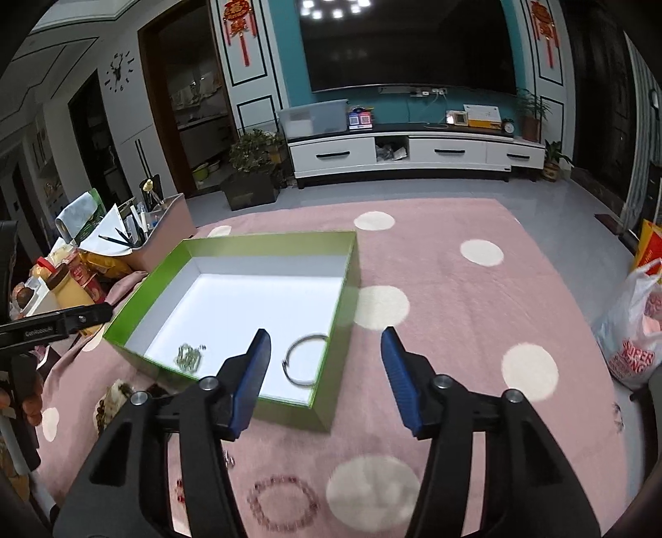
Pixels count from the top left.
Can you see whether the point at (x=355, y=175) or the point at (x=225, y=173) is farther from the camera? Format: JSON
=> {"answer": "point at (x=225, y=173)"}
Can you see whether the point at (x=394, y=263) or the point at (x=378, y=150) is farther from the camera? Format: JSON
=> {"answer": "point at (x=378, y=150)"}
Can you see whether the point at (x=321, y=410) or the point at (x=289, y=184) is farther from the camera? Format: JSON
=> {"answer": "point at (x=289, y=184)"}
